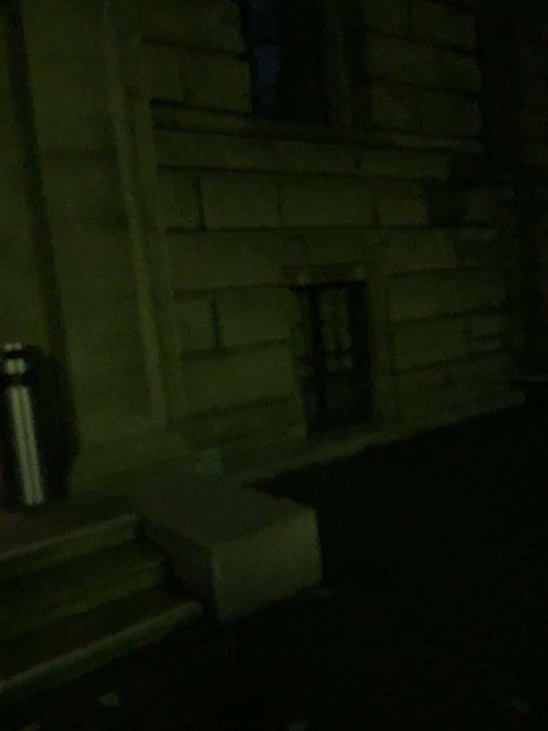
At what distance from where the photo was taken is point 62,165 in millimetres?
4215

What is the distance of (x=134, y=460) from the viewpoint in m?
4.52

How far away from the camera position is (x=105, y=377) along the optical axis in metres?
4.38

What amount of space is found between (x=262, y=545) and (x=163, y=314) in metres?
2.38

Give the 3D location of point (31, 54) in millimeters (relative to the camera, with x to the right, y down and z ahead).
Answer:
(-1611, -2023, 4137)

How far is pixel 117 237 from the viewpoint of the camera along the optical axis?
14.6 feet

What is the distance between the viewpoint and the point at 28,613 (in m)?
2.96

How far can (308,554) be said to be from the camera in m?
3.38

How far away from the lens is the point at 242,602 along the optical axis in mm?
3117

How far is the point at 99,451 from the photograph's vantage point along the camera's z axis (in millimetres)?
4324

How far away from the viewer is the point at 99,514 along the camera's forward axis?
12.0 ft

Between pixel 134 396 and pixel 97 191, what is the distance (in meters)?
1.49

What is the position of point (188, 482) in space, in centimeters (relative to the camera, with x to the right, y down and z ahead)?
(-55, 81, 403)

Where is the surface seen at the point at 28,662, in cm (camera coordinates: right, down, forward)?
(-108, 134, 273)
